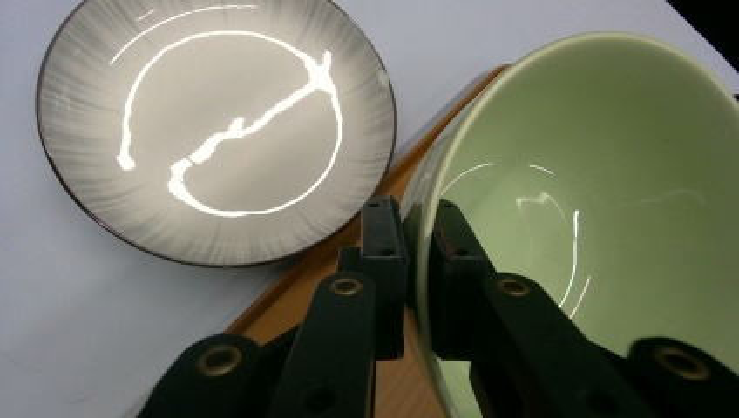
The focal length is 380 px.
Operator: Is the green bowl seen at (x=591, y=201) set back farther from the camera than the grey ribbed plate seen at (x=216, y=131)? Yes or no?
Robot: No.
